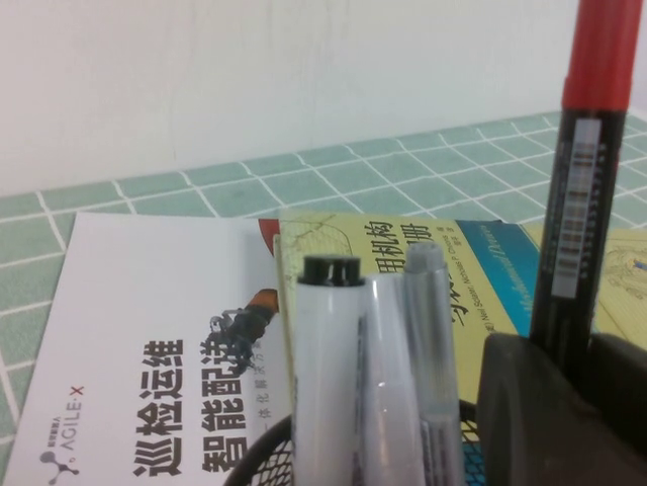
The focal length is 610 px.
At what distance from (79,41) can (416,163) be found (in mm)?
249

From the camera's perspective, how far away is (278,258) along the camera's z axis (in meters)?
0.339

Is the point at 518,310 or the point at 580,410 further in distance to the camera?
the point at 518,310

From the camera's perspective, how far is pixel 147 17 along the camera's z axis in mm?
358

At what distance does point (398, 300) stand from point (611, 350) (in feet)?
0.139

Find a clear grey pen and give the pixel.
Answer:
(430, 344)

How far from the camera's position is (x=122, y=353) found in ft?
0.935

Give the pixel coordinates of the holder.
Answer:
(254, 472)

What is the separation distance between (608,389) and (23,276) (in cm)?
29.7

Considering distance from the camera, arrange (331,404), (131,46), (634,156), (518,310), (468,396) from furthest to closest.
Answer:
(634,156) → (131,46) → (518,310) → (468,396) → (331,404)

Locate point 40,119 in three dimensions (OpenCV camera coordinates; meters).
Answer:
(-0.162, -0.077, 0.362)

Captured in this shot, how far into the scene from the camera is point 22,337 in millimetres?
287

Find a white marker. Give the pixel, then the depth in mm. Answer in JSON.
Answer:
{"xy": [329, 375], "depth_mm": 127}

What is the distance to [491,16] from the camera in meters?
0.489

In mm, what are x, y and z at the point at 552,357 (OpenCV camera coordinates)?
(41, 19, 109)

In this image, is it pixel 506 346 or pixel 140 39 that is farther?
pixel 140 39

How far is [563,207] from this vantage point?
0.106 metres

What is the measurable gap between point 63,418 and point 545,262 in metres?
0.216

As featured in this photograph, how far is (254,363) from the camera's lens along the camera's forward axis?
0.288m

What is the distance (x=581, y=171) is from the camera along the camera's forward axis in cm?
10.3
